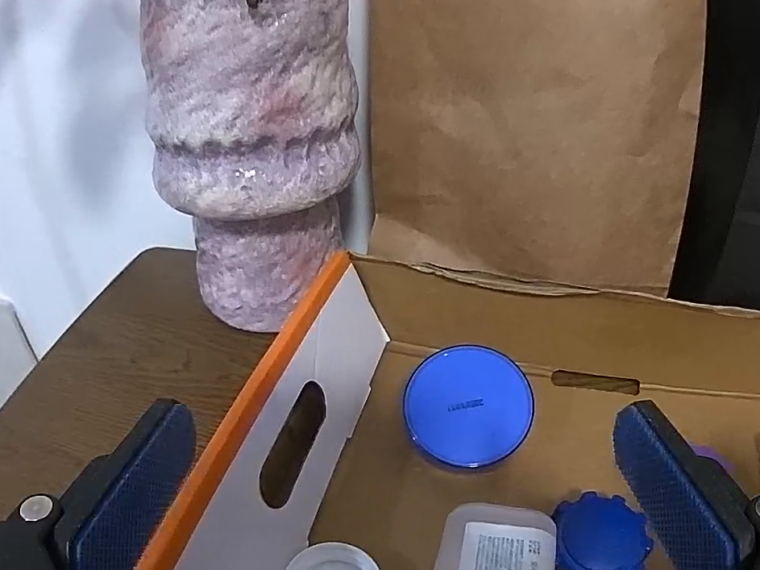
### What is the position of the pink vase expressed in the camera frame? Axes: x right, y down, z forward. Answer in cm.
[-7.5, -6.4, 23.0]

